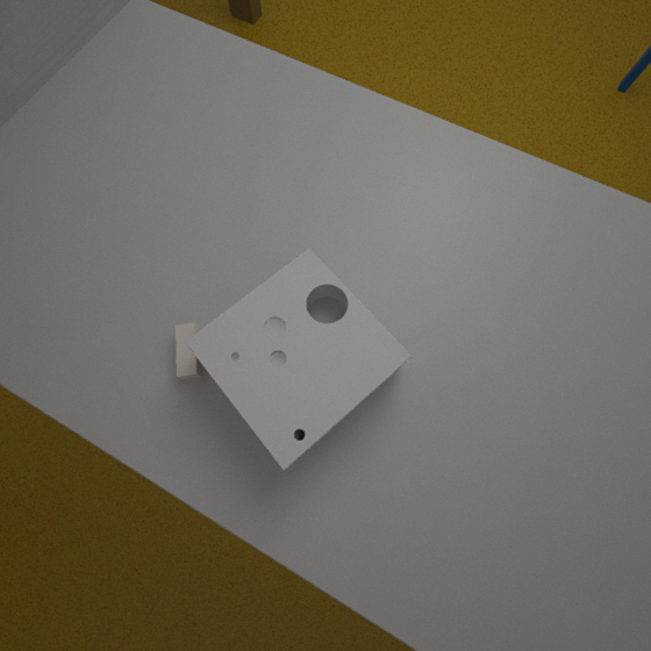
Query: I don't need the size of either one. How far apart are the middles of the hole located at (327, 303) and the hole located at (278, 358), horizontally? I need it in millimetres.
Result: 87
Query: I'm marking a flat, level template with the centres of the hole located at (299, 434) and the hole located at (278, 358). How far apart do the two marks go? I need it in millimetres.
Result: 87
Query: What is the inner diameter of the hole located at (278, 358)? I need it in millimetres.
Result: 20
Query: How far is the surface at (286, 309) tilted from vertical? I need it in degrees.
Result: 90
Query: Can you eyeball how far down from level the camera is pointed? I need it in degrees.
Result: 73
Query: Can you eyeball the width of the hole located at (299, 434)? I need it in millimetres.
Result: 12
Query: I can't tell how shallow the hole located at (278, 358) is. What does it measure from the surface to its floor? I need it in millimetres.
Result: 5
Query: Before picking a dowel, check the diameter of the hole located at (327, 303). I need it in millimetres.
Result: 50
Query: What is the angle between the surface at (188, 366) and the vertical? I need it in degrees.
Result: 90
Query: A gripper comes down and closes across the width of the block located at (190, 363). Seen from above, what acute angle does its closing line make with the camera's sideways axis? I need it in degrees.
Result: 8
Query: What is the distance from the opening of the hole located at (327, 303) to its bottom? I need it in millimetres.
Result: 41
